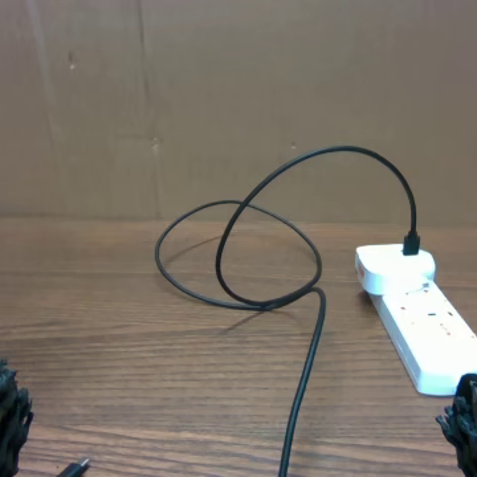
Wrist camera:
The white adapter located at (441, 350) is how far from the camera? Around 33.9 cm.
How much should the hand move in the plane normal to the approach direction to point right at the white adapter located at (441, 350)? Right: 15.4 cm / down: 15.1 cm.
